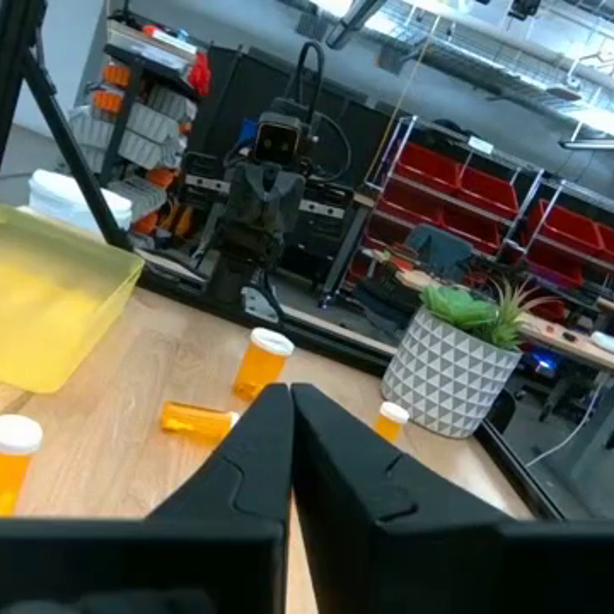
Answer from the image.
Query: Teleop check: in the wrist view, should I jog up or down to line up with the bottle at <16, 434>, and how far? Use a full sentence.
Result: From the hand camera's perspective, the bottle at <16, 434> is offset from the gripper centerline by 101 mm down.
